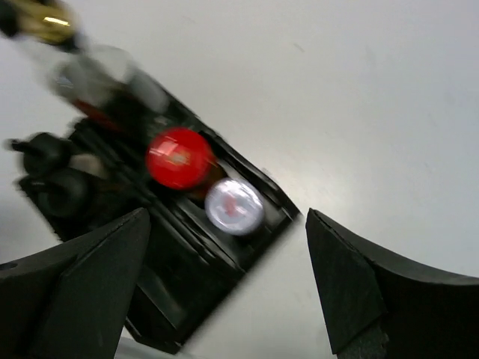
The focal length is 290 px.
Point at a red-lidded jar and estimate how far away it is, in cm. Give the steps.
Location: (182, 164)
Opposite edges: (156, 137), (209, 187)
Apparent span = sqrt((209 - 156)^2 + (187 - 137)^2) = 73 px
Physical span: about 7.9 cm
Distance = focal length * physical span / apparent span = 290 * 7.9 / 73 = 31.4 cm
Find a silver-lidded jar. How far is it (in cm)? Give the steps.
Location: (233, 202)
Opposite edges: (216, 226), (254, 188)
Apparent span = sqrt((254 - 216)^2 + (226 - 188)^2) = 54 px
Physical span: about 6.0 cm
Distance = focal length * physical span / apparent span = 290 * 6.0 / 54 = 32.2 cm
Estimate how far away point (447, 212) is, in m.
0.38
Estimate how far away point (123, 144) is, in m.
0.40
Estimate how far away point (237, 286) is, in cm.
40.1
